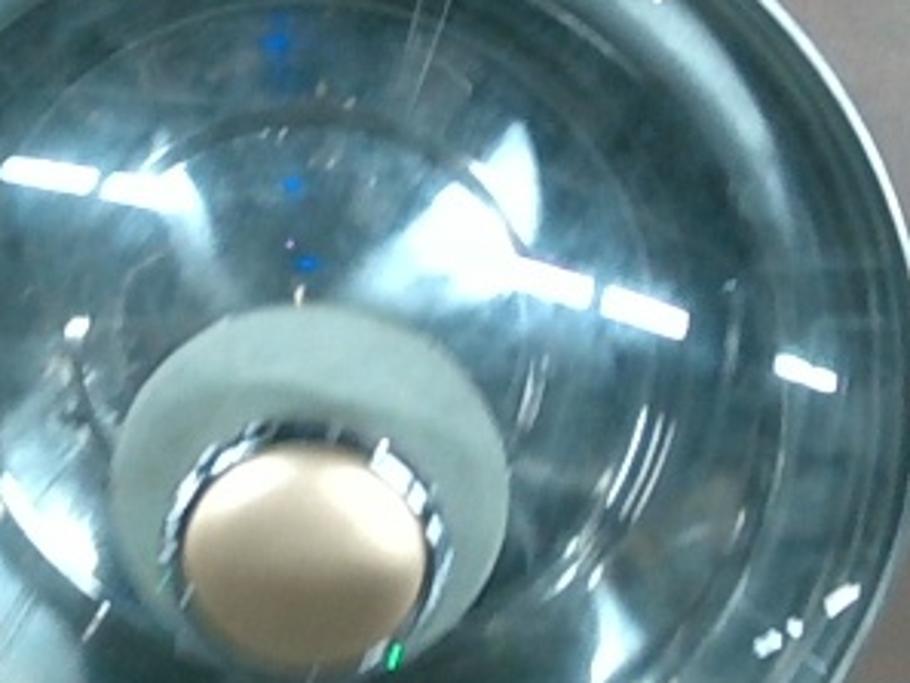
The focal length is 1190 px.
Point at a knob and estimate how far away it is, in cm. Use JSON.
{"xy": [307, 546], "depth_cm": 18.0}
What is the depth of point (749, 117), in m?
0.238
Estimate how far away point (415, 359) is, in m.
0.201
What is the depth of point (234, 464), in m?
0.182
